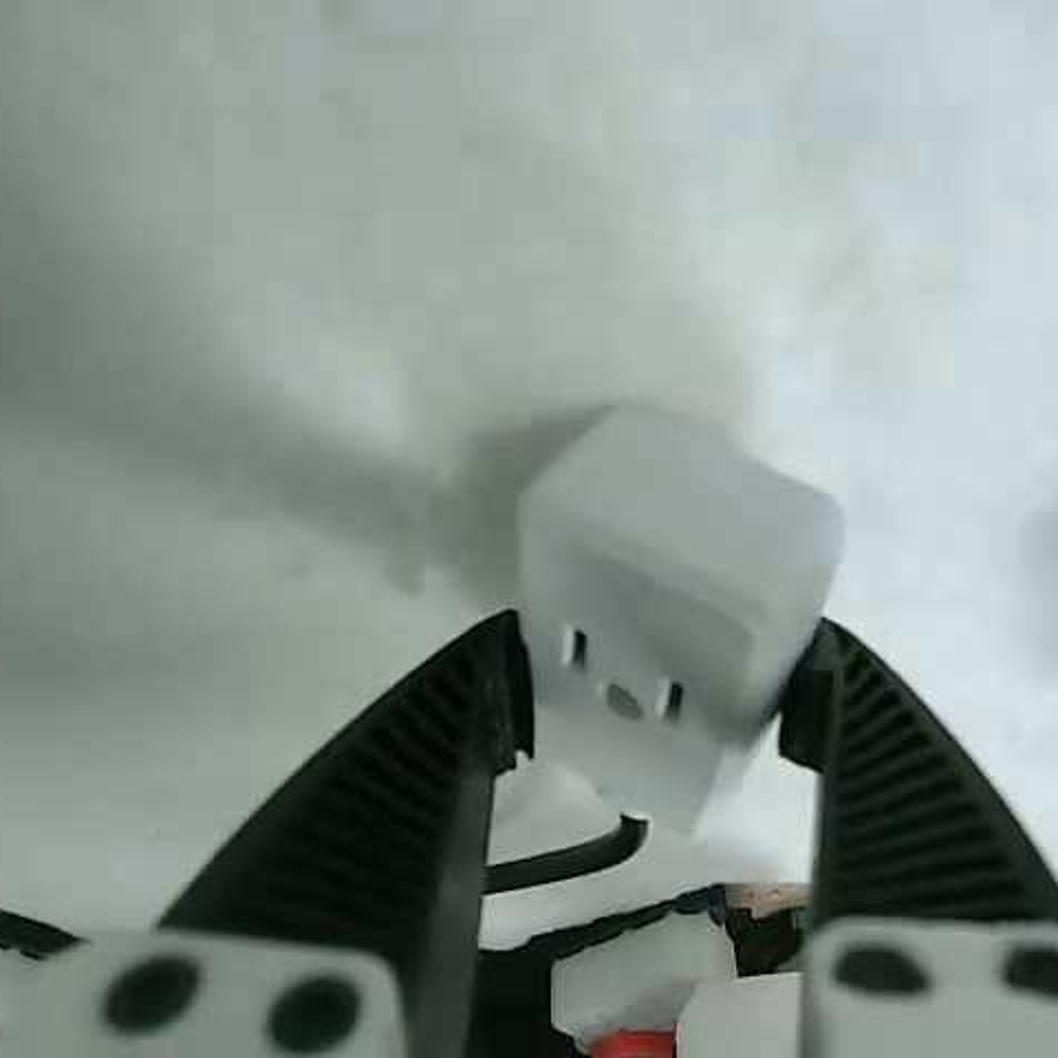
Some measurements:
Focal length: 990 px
Prompt: open gripper how much for the white outlet socket at (x=677, y=578)? I need it in cm.
Response: ~3.6 cm

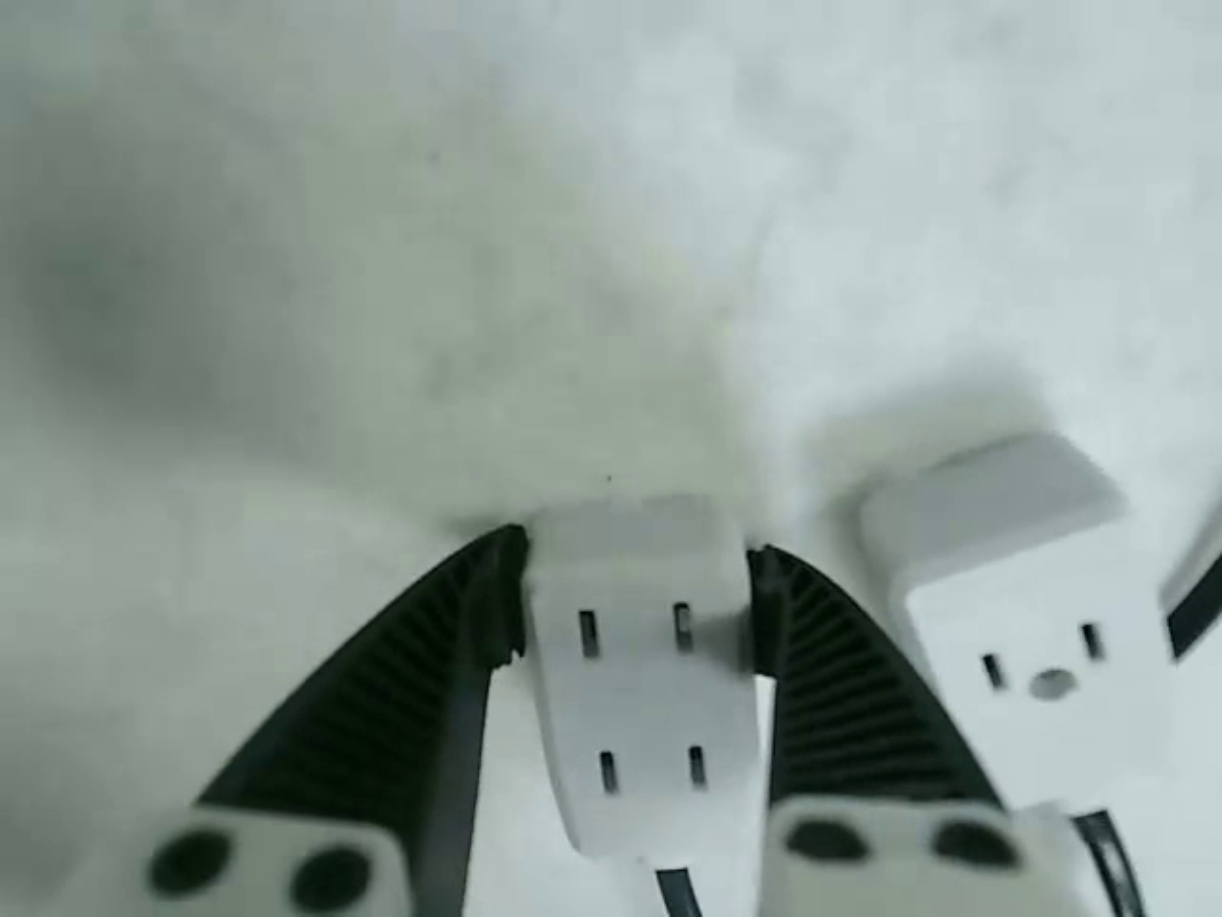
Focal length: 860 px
Prompt: open gripper how much for the white outlet block at (x=634, y=709)? I need it in cm.
Response: ~3.1 cm

